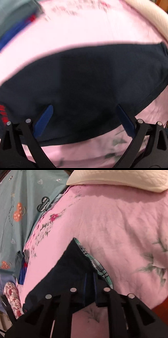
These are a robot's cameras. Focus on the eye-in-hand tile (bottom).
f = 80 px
(1) If I'm looking through this camera, how far away is the spot at pixel (90, 190)?
Solution: 32.4 centimetres
(2) In this picture, how far from the camera is the spot at pixel (144, 223)?
Solution: 11.3 centimetres
(3) Please report the distance between the lens and the spot at pixel (24, 280).
Solution: 48.8 centimetres
(4) Roughly how far is the spot at pixel (65, 193) from the spot at pixel (92, 320) in the actual scene?
Solution: 76.2 centimetres
